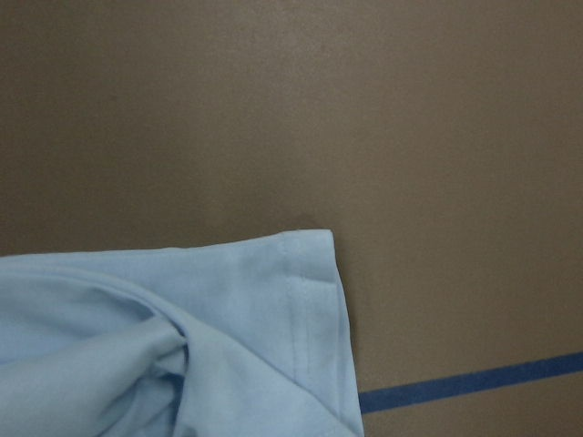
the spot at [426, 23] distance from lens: 8 in.
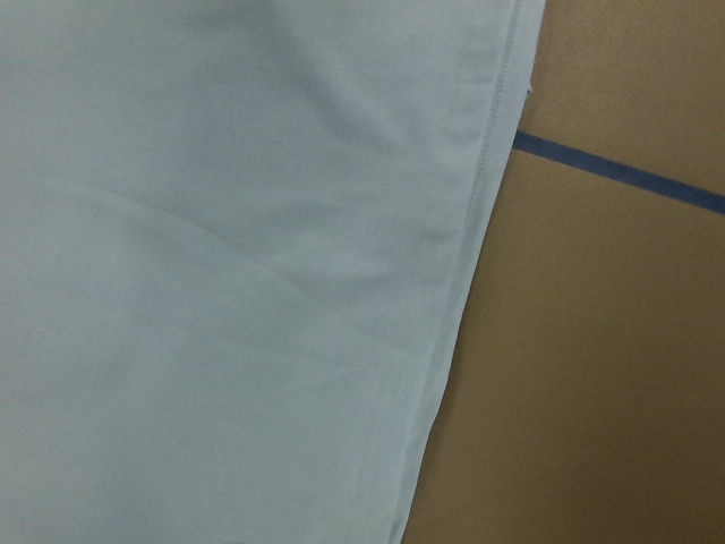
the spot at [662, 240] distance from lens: 11 in.
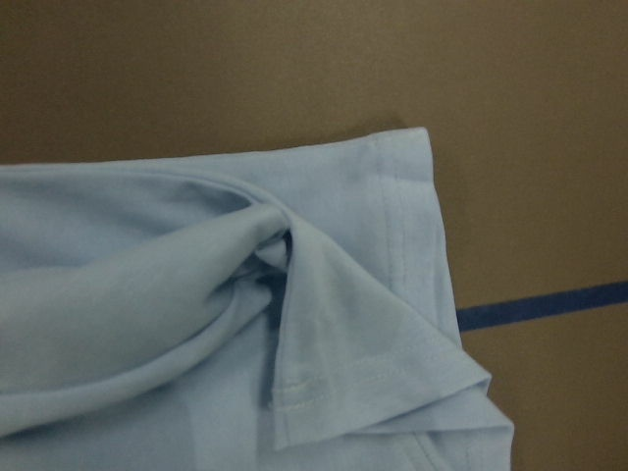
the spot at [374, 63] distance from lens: 7 in.
